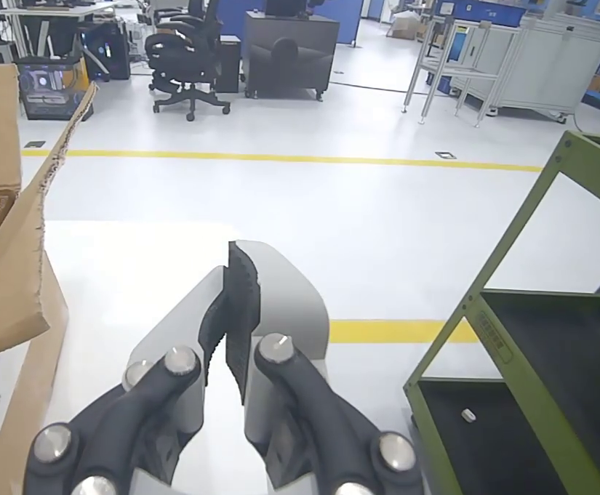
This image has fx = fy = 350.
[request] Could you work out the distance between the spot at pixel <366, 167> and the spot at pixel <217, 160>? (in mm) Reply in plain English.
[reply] Going straight from the spot at pixel <366, 167> to the spot at pixel <217, 160> covers 963mm.
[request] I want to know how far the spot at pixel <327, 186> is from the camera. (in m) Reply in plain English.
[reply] Seen from the camera, the spot at pixel <327, 186> lies at a depth of 2.101m.
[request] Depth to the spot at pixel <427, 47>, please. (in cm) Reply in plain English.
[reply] The camera sees the spot at pixel <427, 47> at a depth of 335.1cm.
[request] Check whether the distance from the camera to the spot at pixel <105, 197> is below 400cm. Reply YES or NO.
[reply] YES
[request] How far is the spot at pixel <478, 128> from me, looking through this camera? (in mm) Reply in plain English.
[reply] In camera coordinates, the spot at pixel <478, 128> has a depth of 3393mm.
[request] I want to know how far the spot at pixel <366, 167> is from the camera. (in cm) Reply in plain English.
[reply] The spot at pixel <366, 167> lies at roughly 239.0cm from the camera.
